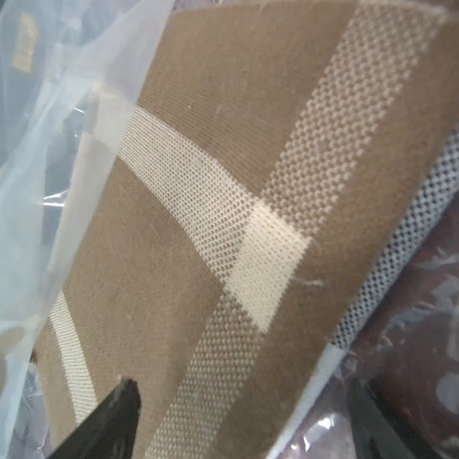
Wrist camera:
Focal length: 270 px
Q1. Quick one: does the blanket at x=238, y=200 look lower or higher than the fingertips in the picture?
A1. higher

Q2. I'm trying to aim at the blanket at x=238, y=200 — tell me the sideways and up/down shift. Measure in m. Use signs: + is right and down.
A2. [-0.002, -0.055]

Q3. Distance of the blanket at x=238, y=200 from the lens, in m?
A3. 0.098

